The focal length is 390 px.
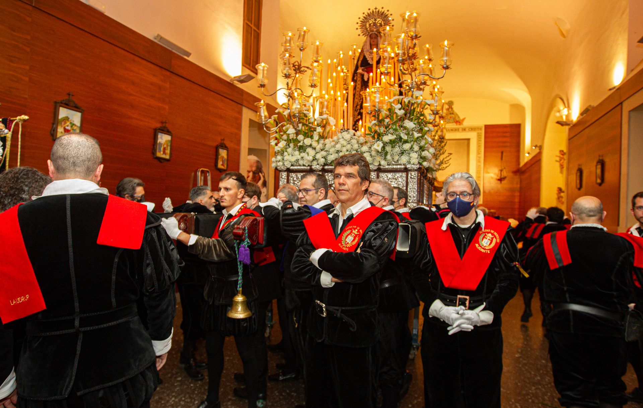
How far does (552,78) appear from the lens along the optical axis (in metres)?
11.7

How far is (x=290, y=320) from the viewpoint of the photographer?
136 inches

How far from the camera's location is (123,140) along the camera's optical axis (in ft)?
18.8

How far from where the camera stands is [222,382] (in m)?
3.44

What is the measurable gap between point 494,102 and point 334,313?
1936 centimetres

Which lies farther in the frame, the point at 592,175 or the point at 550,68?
the point at 550,68

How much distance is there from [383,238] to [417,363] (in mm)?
2502

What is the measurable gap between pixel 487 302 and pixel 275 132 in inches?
153

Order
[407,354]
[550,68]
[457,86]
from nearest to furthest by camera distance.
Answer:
[407,354] → [550,68] → [457,86]

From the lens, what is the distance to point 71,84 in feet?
16.0

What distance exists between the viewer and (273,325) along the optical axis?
5.10 metres

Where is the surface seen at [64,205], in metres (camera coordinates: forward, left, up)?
(1.52, 1.00, -0.01)

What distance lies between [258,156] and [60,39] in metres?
6.25

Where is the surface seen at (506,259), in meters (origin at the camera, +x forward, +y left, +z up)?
(2.23, -1.06, -0.32)

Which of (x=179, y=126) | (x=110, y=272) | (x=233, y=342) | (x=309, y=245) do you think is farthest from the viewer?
(x=179, y=126)

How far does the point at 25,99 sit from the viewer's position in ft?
14.3

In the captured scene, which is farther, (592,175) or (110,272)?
(592,175)

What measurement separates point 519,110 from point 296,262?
19.3m

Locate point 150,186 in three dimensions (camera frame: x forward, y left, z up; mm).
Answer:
(6273, 2748, 283)

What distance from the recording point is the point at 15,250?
1494mm

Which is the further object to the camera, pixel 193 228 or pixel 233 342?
pixel 233 342

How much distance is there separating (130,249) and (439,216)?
8.76 feet

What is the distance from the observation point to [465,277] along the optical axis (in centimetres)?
220
